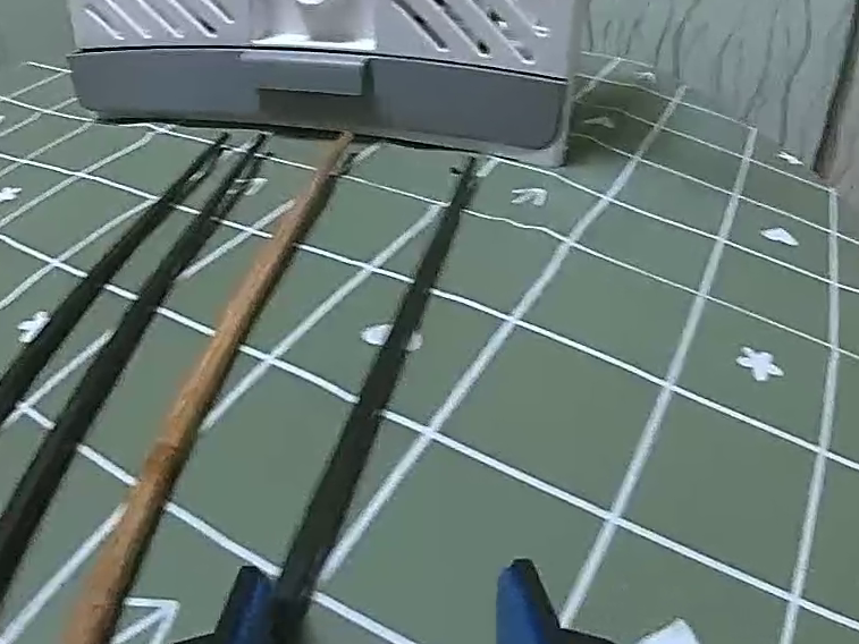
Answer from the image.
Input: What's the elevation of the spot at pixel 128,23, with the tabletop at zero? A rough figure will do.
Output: about 5 cm
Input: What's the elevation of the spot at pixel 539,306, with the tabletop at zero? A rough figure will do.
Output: about 0 cm
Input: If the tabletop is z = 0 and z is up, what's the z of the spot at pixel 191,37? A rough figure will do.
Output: about 4 cm
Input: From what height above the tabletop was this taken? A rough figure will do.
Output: about 13 cm
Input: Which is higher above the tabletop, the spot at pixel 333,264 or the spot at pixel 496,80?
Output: the spot at pixel 496,80
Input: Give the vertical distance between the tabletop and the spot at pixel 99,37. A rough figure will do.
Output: about 4 cm
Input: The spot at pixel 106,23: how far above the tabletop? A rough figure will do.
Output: about 5 cm
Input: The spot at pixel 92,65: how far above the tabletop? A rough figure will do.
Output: about 3 cm
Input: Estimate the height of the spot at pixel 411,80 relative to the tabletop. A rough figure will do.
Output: about 3 cm
